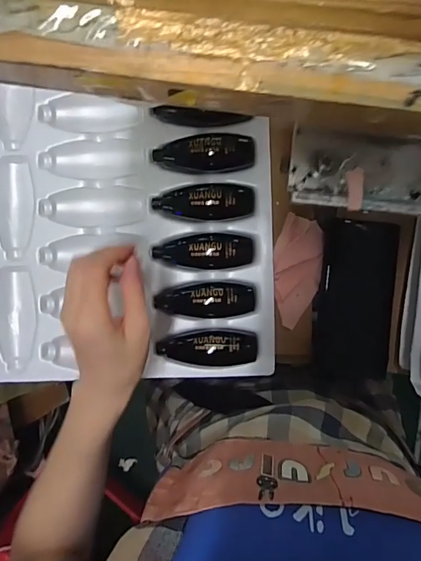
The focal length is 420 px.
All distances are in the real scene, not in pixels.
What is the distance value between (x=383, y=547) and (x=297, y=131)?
0.251 m

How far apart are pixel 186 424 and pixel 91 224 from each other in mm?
278

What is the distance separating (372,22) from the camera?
0.541 feet

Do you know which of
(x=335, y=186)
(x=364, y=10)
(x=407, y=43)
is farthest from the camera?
(x=335, y=186)

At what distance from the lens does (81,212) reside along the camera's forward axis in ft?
1.436

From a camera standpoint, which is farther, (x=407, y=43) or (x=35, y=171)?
(x=35, y=171)

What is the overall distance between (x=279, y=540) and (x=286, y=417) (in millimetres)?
118

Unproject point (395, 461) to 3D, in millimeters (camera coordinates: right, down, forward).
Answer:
(150, 147, 339)

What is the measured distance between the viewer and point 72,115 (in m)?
0.445

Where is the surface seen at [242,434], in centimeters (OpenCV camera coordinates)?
(2.6, 12.9, 34.8)

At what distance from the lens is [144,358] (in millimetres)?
334

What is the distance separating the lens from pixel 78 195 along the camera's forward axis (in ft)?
1.439

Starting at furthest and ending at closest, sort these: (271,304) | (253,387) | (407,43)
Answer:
(253,387) > (271,304) > (407,43)

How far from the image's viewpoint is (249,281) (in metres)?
0.437

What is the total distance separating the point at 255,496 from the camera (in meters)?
0.266

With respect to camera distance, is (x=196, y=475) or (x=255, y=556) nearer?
(x=255, y=556)

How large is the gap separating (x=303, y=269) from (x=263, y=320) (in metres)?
0.069

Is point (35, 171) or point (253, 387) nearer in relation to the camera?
point (35, 171)

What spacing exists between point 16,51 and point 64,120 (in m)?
0.323

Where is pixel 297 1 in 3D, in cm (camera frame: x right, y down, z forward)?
(3.5, -11.2, 16.7)

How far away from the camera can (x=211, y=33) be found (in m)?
0.145

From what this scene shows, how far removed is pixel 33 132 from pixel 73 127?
4.2 centimetres

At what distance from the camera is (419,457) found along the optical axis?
1.295m
